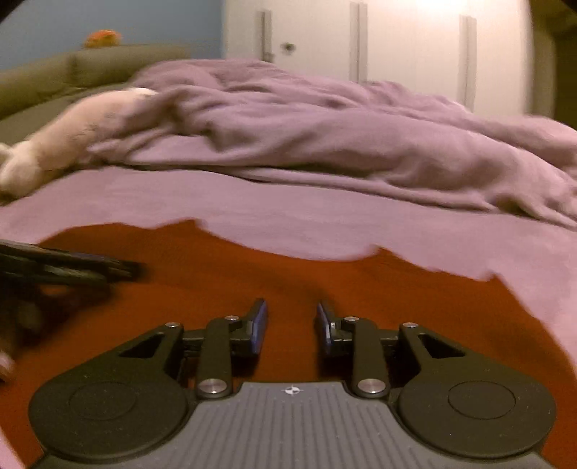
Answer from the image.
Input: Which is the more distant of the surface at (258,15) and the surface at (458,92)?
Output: surface at (258,15)
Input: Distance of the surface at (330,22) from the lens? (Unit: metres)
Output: 1.52
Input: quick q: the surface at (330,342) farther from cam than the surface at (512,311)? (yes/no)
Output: no
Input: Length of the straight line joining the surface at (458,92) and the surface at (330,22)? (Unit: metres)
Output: 1.08
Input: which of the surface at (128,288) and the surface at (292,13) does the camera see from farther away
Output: surface at (292,13)
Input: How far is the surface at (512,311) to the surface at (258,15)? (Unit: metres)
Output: 2.58
